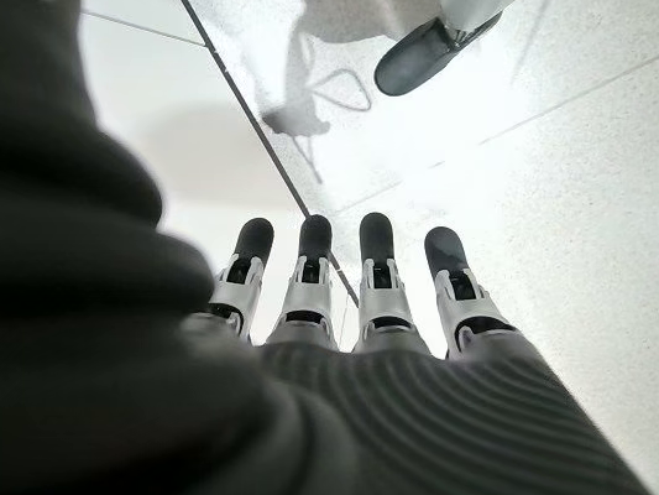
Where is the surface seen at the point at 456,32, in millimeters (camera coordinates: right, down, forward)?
(148, -249, 423)

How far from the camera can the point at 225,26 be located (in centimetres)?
52.2

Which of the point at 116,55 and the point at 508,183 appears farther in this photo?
the point at 508,183

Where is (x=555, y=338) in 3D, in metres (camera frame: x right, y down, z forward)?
(0.362, 0.145, 0.611)

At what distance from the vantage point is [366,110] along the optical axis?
53.8 cm

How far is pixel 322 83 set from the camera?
534mm

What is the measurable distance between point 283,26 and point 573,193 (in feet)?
1.569

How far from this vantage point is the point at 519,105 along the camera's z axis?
50.9 centimetres

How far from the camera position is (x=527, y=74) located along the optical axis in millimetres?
495

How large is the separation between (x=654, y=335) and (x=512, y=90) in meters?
0.436

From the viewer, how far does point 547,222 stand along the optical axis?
21.84 inches

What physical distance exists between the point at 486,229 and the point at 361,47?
326 mm

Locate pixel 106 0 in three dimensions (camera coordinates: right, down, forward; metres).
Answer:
(-0.197, -0.218, 0.307)

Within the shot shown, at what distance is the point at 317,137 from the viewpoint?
561 millimetres

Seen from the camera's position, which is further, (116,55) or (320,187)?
(320,187)

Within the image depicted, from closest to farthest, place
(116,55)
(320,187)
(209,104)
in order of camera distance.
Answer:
(116,55) < (209,104) < (320,187)

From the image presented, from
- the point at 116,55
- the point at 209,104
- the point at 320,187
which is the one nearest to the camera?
the point at 116,55

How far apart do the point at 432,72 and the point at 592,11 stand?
20.6 cm

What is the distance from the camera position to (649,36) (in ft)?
1.511

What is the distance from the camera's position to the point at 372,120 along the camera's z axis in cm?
54.1

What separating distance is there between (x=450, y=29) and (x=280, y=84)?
24.5cm

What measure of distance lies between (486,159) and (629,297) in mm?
304

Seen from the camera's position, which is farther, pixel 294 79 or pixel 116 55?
pixel 294 79
